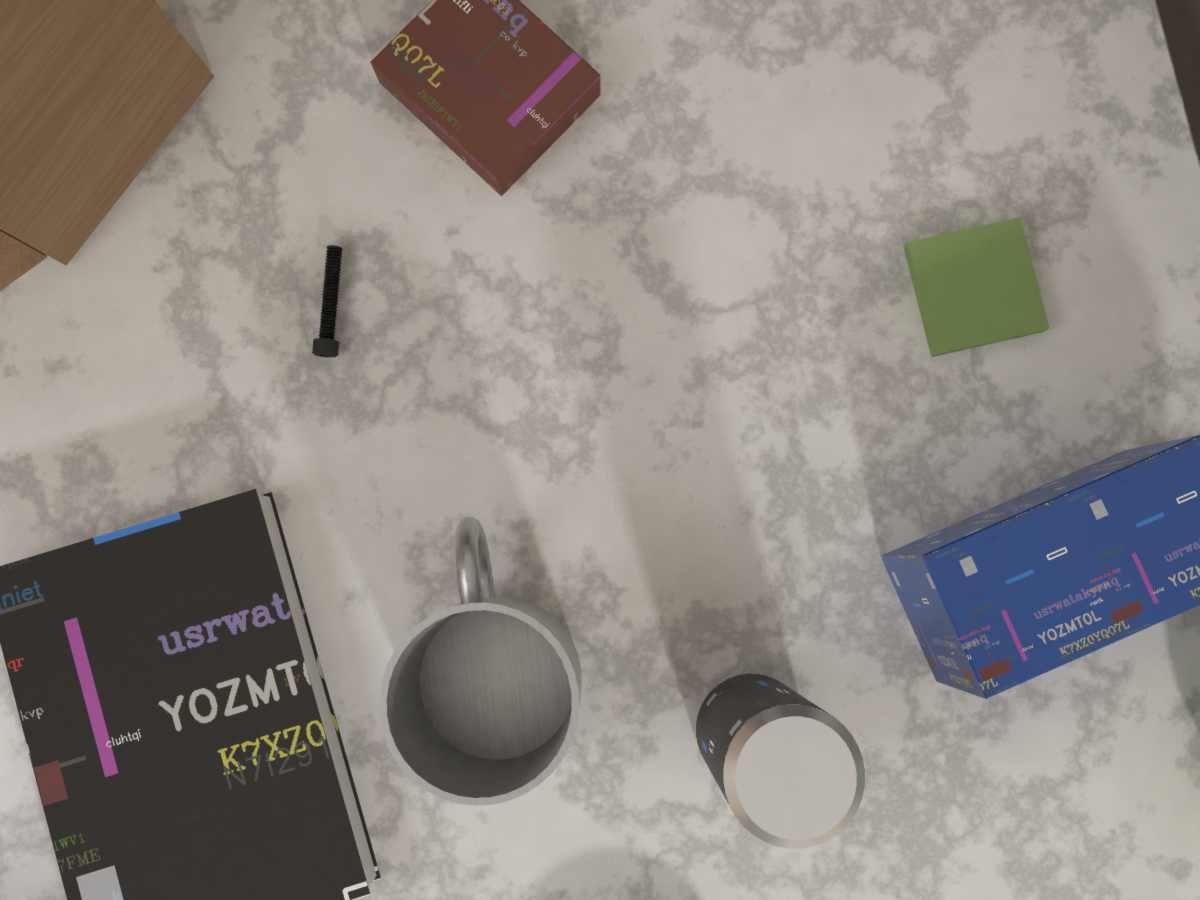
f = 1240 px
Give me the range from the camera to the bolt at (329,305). around 59.9 centimeters
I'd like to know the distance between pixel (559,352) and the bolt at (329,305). around 11.4 centimeters
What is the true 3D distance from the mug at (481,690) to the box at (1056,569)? around 26.5 centimeters
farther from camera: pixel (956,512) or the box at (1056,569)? pixel (956,512)
